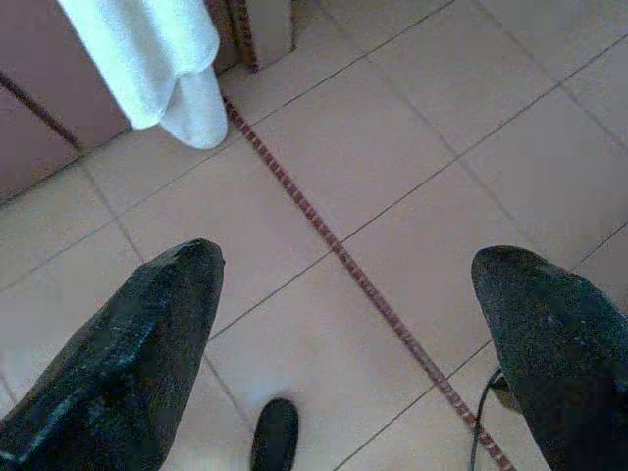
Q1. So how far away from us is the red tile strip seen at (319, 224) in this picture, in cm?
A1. Roughly 76.4cm from the viewpoint.

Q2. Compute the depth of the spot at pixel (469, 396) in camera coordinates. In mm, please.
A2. 686mm, roughly.

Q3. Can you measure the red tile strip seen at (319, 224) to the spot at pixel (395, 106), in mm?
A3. Around 306mm, point to point.

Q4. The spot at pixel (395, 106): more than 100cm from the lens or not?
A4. No

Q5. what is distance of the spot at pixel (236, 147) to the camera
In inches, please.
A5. Around 31.6in.

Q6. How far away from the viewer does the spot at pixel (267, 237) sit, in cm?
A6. 75.6cm.

